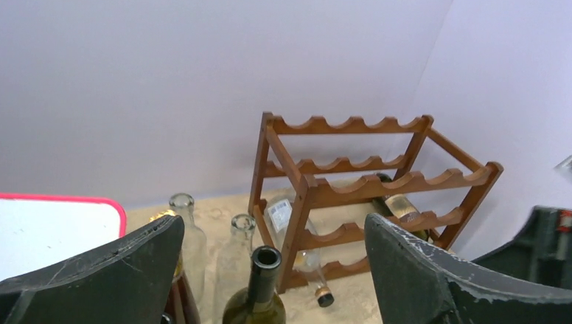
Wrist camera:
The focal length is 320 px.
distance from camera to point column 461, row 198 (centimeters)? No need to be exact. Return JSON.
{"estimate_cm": 80}

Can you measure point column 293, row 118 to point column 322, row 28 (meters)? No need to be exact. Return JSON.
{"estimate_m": 0.21}

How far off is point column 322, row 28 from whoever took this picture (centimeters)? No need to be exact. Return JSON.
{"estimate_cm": 66}

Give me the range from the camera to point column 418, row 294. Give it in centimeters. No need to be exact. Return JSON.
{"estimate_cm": 9}

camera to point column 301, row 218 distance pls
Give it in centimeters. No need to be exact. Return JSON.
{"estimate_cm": 49}

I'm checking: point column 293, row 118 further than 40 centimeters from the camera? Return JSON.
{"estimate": true}

